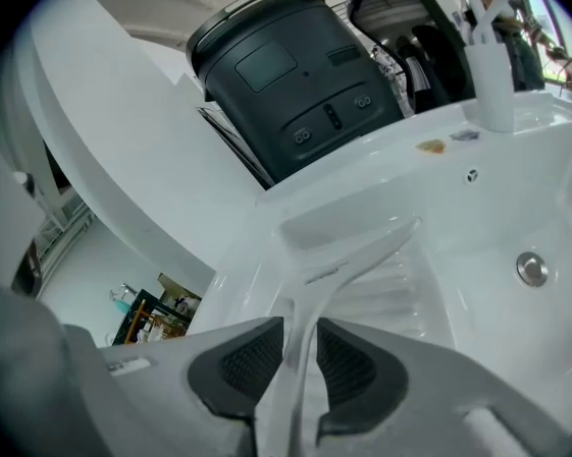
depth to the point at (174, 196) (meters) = 0.198
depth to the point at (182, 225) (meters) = 0.195
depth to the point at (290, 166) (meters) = 0.513
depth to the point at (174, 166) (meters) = 0.208
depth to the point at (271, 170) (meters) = 0.547
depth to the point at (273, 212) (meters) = 0.260
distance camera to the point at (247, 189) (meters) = 0.327
